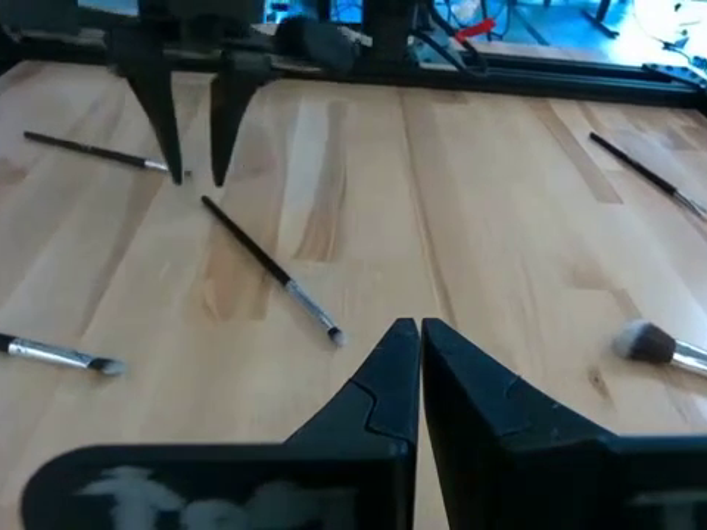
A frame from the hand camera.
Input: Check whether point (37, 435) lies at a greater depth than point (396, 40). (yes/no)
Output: No
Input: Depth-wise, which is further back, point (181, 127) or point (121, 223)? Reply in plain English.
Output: In terms of distance to the camera, between point (181, 127) and point (121, 223) the larger belongs to point (181, 127).
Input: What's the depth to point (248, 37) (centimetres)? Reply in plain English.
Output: Measured from the camera, point (248, 37) is 29.0 cm away.
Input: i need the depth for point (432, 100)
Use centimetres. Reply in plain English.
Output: Measured from the camera, point (432, 100) is 48.4 cm away.
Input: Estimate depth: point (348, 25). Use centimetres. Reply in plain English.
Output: The distance between the lens and point (348, 25) is 48.1 cm.
